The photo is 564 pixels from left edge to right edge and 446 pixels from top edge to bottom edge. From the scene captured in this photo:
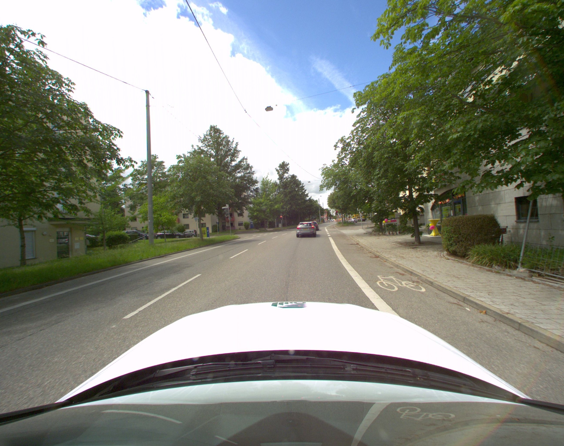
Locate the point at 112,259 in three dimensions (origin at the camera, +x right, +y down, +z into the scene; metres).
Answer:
(-8.29, 1.78, 10.08)

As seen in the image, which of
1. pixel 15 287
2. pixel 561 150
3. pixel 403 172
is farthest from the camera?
pixel 403 172

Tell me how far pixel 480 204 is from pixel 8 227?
26.9 metres

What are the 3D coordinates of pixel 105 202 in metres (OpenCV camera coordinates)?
(-13.81, -1.42, 16.14)

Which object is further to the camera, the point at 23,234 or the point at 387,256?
the point at 23,234

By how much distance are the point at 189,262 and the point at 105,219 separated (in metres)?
11.8

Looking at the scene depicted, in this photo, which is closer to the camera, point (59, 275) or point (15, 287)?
point (15, 287)

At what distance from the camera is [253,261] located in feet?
27.5

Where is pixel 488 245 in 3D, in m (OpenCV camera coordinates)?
(6.29, 0.72, 6.54)

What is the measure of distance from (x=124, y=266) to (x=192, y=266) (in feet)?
13.9

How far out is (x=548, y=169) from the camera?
425 cm

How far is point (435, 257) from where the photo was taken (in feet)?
25.5

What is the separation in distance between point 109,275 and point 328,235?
55.8ft

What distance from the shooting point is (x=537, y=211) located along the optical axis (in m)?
7.09

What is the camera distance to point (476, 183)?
17.0ft

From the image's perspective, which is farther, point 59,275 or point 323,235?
point 323,235

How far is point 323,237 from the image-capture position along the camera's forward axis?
62.0ft

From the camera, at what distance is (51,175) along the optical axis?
8.87 m

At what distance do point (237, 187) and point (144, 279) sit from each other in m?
38.6

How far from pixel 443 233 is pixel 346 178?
39.9 ft

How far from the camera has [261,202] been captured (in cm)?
4236

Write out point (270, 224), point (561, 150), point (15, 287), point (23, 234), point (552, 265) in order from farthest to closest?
point (270, 224), point (23, 234), point (15, 287), point (552, 265), point (561, 150)

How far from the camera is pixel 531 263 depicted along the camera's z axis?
4.98 metres
